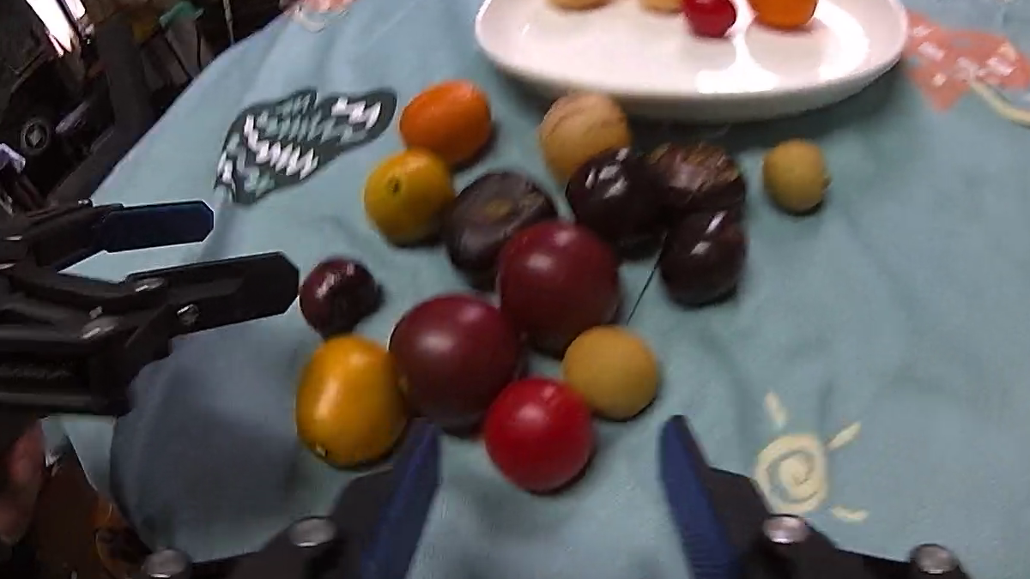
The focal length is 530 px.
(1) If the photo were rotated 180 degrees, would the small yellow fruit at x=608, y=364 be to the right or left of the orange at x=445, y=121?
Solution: left
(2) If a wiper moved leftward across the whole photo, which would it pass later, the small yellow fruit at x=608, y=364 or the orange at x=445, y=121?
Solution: the orange
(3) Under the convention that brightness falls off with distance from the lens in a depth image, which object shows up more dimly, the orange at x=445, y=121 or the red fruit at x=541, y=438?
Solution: the orange
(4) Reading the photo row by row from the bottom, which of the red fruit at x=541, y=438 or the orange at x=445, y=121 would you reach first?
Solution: the red fruit
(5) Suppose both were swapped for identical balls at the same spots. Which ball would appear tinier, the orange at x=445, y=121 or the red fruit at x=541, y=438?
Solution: the orange
